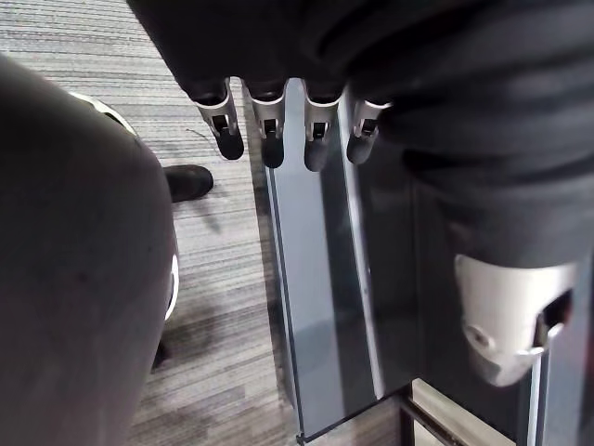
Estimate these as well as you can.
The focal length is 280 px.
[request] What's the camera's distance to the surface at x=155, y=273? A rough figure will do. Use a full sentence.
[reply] The distance between the lens and the surface at x=155, y=273 is 151mm.
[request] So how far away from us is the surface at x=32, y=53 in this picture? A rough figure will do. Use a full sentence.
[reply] The range from the camera to the surface at x=32, y=53 is 476mm.
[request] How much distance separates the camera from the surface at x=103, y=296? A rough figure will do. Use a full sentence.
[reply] The estimated depth of the surface at x=103, y=296 from the camera is 111mm.
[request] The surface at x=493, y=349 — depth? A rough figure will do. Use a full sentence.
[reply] Relative to the camera, the surface at x=493, y=349 sits at a depth of 106mm.
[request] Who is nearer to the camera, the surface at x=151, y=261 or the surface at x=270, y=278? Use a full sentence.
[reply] Measured from the camera, the closer of the surface at x=151, y=261 and the surface at x=270, y=278 is the surface at x=151, y=261.
